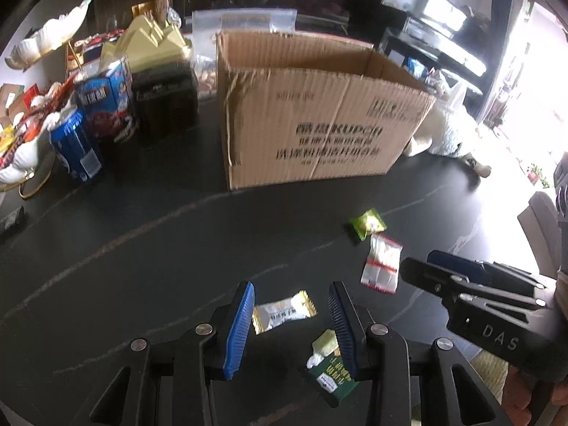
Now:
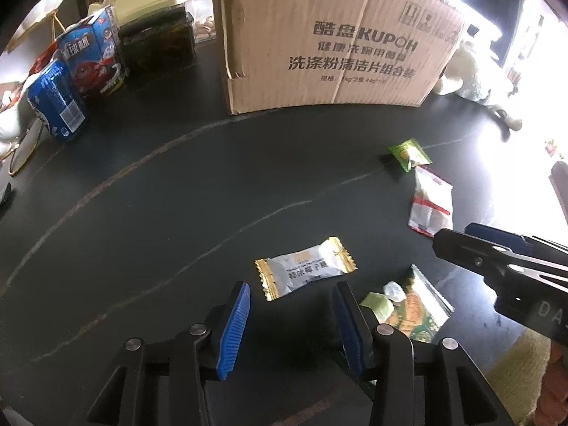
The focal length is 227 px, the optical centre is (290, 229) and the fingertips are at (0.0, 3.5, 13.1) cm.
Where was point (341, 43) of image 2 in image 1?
[318, 137]
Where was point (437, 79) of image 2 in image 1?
[402, 150]
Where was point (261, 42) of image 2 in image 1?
[255, 141]
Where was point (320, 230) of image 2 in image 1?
[293, 286]
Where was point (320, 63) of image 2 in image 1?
[301, 152]
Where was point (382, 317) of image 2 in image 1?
[333, 347]
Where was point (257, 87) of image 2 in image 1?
[251, 171]
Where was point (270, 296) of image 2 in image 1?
[258, 331]
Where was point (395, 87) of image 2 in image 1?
[363, 163]
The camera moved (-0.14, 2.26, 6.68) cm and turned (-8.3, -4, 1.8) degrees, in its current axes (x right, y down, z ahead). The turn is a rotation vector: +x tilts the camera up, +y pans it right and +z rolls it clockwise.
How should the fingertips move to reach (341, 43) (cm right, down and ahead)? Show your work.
Match in image 1: (318, 137)
Lens distortion: too large to triangulate
Depth ≈ 13.1 cm
Right of the camera ≈ 4.0 cm
Down from the camera ≈ -14.8 cm
From the fingertips = (right, down, depth) - fingertips = (4.0, -14.8, 13.1) - (0.0, 3.5, 13.1) = (4.0, -18.3, 0.0) cm
Between the fingers? no
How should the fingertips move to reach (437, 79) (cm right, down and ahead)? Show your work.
Match in image 1: (402, 150)
Lens distortion: too large to triangulate
Depth ≈ 17.5 cm
Right of the camera ≈ 16.7 cm
Down from the camera ≈ -17.2 cm
From the fingertips = (right, down, depth) - fingertips = (16.7, -17.2, 17.5) - (0.0, 3.5, 13.1) = (16.7, -20.7, 4.4) cm
Between the fingers? no
